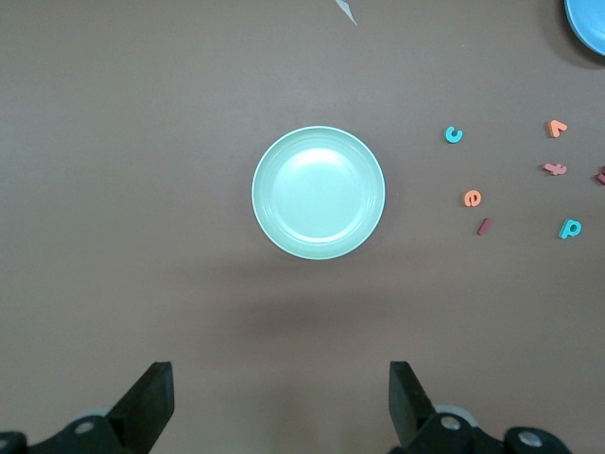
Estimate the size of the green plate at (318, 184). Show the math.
True size: about 19.7 cm
Edge pixels: (318, 126), (318, 259)
Size in the image = 259 - 126 = 133 px
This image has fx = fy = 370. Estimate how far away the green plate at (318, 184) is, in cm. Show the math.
Depth = focal length * true size / size in the image = 370 * 19.7 / 133 = 54.8 cm
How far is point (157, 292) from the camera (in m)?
0.59
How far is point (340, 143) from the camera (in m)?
0.54
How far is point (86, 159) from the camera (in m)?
0.56
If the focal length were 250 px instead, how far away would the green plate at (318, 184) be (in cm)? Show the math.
Depth = focal length * true size / size in the image = 250 * 19.7 / 133 = 37.0 cm
